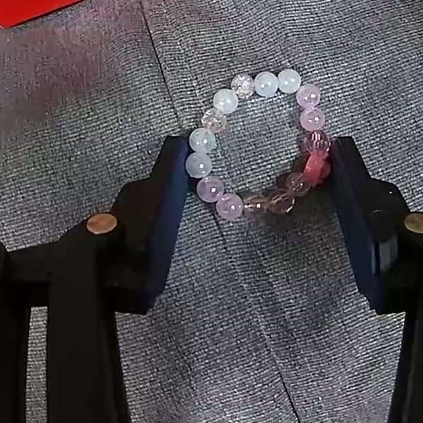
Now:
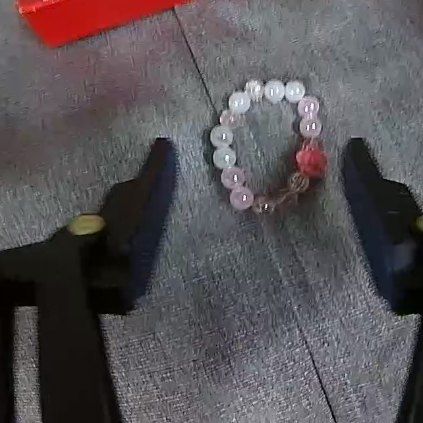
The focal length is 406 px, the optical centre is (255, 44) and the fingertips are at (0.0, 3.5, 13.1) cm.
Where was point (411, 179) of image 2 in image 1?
[398, 179]
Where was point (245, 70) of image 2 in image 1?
[209, 54]
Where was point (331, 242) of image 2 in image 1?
[303, 255]
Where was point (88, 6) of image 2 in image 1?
out of view
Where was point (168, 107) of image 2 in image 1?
[122, 97]
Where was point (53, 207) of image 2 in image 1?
out of view
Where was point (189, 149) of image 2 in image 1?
[143, 145]
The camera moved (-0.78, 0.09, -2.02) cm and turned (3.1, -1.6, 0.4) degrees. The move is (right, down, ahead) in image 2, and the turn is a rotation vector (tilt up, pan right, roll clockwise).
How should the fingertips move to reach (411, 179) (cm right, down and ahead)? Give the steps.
In image 1: (398, 179)
Lens distortion: too large to triangulate
Depth ≈ 13.5 cm
Right of the camera ≈ 5.7 cm
Down from the camera ≈ 4.9 cm
From the fingertips = (right, down, depth) − fingertips = (5.7, 4.9, 13.5) − (0.0, 3.5, 13.1) = (5.7, 1.4, 0.4) cm
Between the fingers? no
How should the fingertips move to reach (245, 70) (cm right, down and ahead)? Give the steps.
In image 1: (209, 54)
Lens distortion: small
Corrected for the turn = (209, 54) rotated by (-3.1, 1.6, -0.4) degrees = (220, 76)
Shift in x = 220 − 245 = -25 px
Pixels from centre = 220 − 255 = -35 px
Depth = (focal length × move right − pixels from centre × move ahead) ÷ shift = (406 × (-0.78) − (-35) × (-2.02)) ÷ (-25) = (-316.68 − 70.7) ÷ (-25) = -387.38 ÷ (-25) = 15.5 cm
Right of the camera = (x − centre x) × depth ÷ focal length = (245 − 255) × 15.5 ÷ 406 = -0.4 cm
Down from the camera = (y − centre y) × depth ÷ focal length = (70 − 44) × 15.5 ÷ 406 = 1.0 cm
From the fingertips = (right, down, depth) − fingertips = (-0.4, 1.0, 15.5) − (0.0, 3.5, 13.1) = (-0.4, -2.5, 2.4) cm
Between the fingers? no
